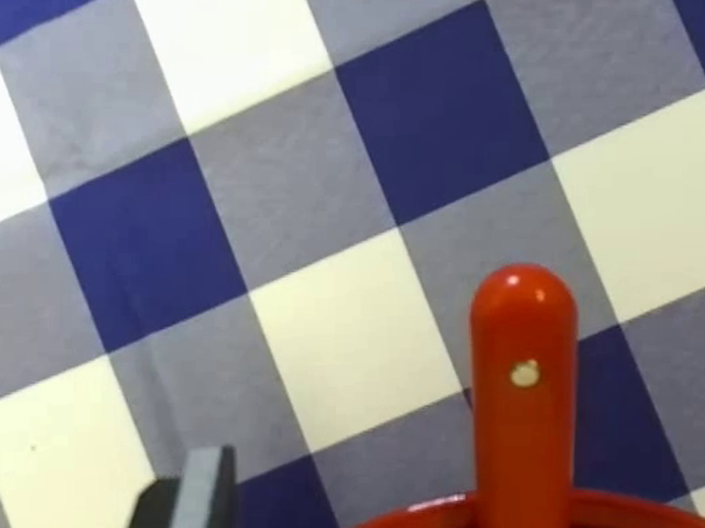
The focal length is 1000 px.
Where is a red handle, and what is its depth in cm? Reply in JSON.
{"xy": [521, 306], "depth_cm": 16.3}
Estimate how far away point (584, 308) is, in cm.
24.5
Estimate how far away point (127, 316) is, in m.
0.261
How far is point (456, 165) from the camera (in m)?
0.250
